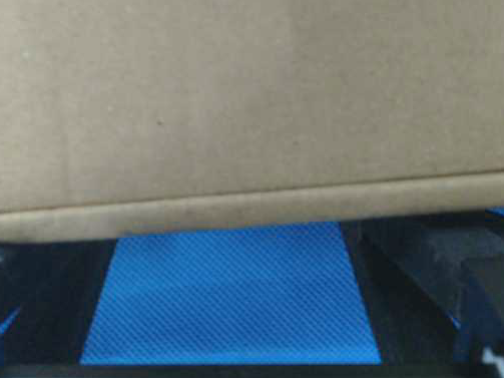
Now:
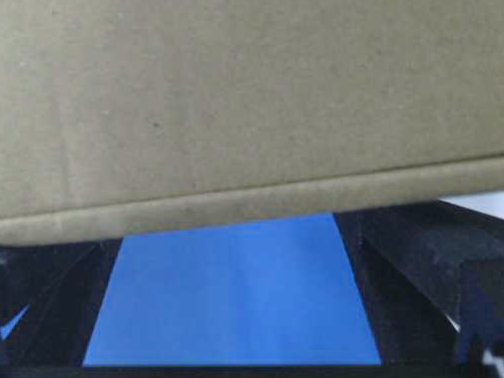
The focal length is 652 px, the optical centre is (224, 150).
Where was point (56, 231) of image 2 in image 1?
moved
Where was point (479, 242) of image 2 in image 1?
on the gripper
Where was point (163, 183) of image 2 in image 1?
moved
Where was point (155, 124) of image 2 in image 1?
moved
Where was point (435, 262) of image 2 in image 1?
on the gripper
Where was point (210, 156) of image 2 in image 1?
moved
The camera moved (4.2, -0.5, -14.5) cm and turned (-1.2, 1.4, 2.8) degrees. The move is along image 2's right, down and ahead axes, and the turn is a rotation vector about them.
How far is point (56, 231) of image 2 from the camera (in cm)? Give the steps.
Same point in image 1: it moved, so can't triangulate
Estimated depth ≈ 9.7 cm
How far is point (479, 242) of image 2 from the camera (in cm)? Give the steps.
Same point in image 1: it moves with the camera, so can't triangulate
Estimated depth ≈ 9.8 cm
